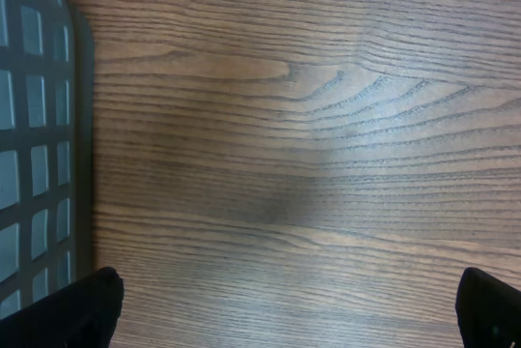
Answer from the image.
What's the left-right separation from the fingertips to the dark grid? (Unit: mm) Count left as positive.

123

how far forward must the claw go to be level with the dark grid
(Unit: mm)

76

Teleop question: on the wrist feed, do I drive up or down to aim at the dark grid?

up

